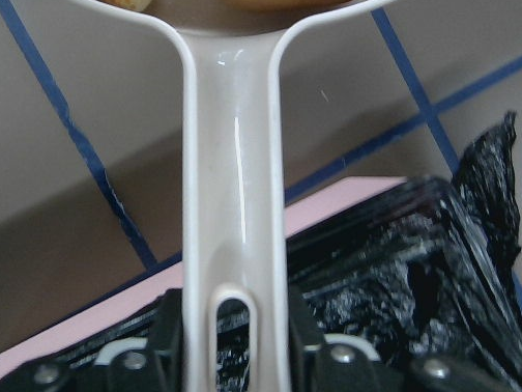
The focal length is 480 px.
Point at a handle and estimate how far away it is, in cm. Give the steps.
Position in the image: (234, 251)
Endpoints: (184, 214), (282, 213)
Apparent span = sqrt((282 - 184)**2 + (214 - 213)**2) = 98 px
Real span ~ 2.9 cm
Depth = focal length * real span / apparent span = 480 * 2.9 / 98 = 14.2 cm
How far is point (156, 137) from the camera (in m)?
0.359
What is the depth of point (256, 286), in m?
0.140
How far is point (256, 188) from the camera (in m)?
0.146
